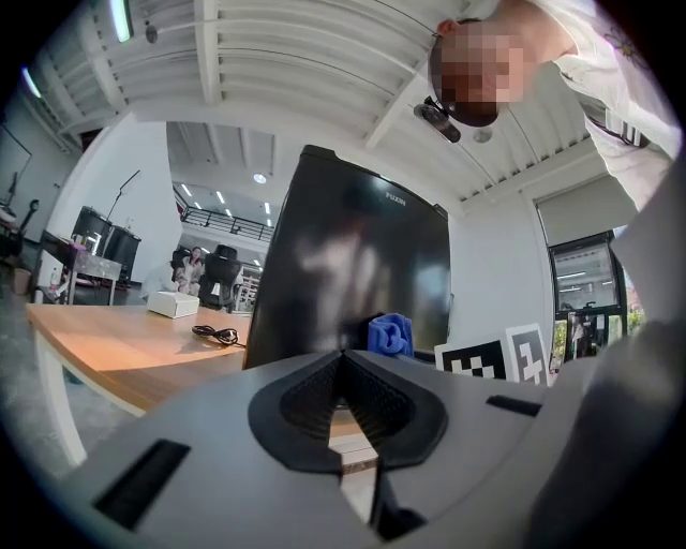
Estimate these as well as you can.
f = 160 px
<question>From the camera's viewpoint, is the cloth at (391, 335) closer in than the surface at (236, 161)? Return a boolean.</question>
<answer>True</answer>
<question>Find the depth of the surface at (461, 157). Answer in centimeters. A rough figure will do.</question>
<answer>It's roughly 158 centimeters from the lens.</answer>
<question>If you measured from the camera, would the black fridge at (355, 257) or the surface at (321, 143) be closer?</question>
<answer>The black fridge at (355, 257) is nearer.</answer>
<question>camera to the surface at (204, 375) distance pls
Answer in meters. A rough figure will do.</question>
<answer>That's 0.23 meters.</answer>
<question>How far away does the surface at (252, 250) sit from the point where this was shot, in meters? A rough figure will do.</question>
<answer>Around 4.88 meters.</answer>
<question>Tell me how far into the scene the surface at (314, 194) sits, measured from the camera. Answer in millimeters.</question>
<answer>266 millimeters, roughly.</answer>
